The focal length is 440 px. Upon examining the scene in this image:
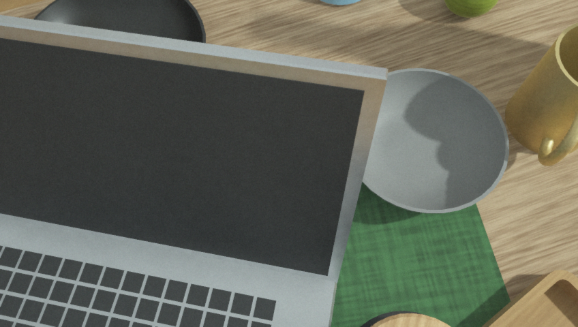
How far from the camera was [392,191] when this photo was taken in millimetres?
403

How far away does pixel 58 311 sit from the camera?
1.202ft

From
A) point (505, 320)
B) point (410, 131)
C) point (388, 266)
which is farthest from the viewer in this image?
point (410, 131)

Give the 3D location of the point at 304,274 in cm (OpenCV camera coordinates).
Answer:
(1.3, 9.3, 37.1)

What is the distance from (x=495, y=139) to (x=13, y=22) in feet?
1.229

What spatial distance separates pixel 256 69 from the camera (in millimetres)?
211

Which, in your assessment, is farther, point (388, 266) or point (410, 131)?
point (410, 131)

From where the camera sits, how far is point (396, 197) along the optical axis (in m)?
0.396

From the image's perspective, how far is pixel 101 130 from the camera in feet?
0.892

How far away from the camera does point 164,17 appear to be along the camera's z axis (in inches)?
19.11

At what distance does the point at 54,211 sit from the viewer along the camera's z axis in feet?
1.218

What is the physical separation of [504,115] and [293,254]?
26.3 cm

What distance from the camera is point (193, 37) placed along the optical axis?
0.464m

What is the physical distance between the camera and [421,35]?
49.0cm

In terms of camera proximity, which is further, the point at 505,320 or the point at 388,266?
the point at 388,266

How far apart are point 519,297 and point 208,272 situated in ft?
0.842

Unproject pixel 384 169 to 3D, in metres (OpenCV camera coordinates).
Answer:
(0.091, 0.006, 0.419)

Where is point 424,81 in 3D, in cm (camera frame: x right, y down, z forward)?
(13.2, -8.0, 43.1)

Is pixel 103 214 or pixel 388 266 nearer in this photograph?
pixel 103 214

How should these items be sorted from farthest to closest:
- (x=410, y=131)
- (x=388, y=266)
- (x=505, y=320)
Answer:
(x=410, y=131)
(x=388, y=266)
(x=505, y=320)

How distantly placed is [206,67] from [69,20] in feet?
1.131

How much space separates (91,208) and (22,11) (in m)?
0.314

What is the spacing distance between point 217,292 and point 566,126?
1.074 feet
